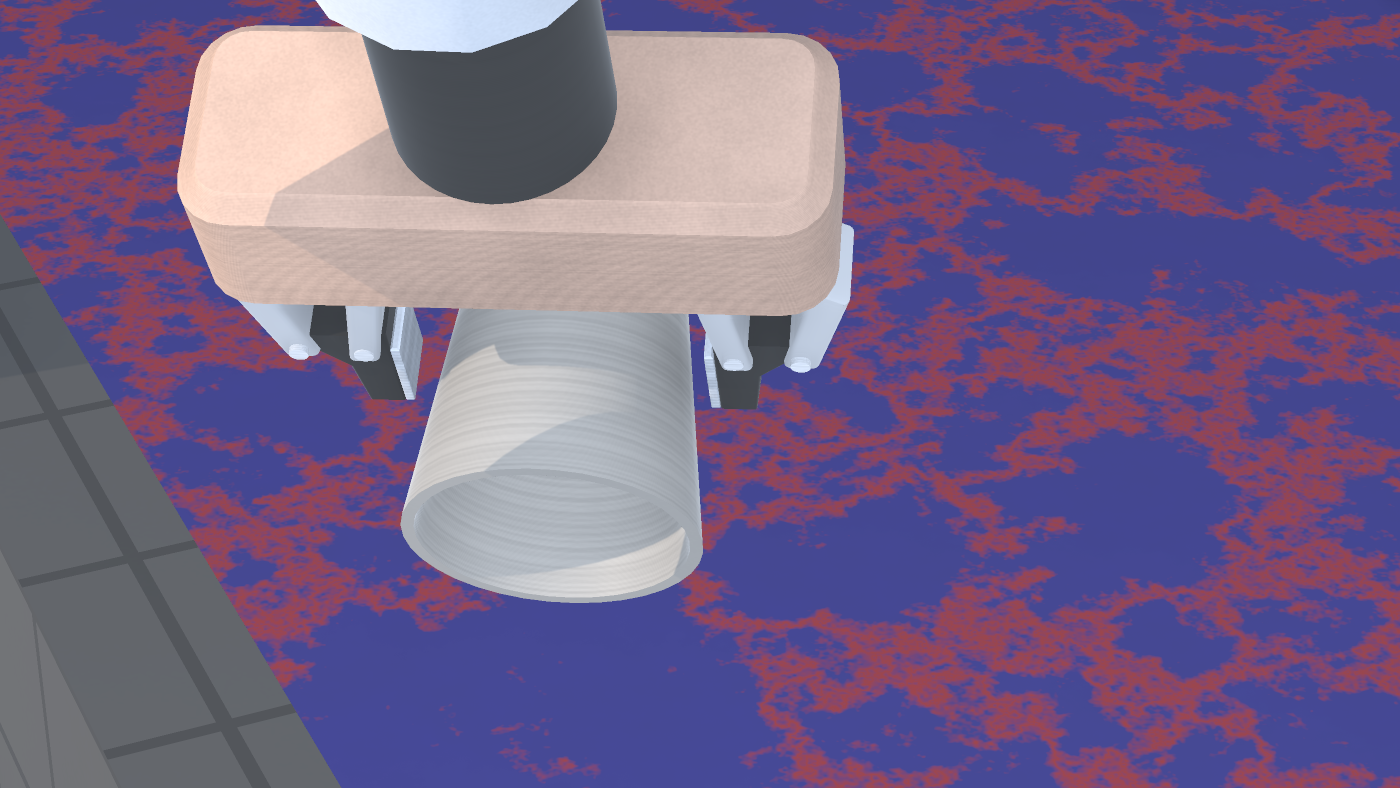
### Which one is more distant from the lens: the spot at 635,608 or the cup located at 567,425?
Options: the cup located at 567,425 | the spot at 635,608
the spot at 635,608

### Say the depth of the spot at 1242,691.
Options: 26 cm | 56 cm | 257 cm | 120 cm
257 cm

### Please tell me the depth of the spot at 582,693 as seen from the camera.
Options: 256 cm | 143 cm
256 cm

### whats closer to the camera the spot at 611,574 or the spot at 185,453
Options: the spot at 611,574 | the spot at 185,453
the spot at 611,574

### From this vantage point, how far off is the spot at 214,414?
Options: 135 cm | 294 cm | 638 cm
294 cm

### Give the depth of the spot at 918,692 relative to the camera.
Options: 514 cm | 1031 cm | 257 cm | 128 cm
257 cm

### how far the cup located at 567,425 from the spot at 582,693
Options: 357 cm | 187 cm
187 cm

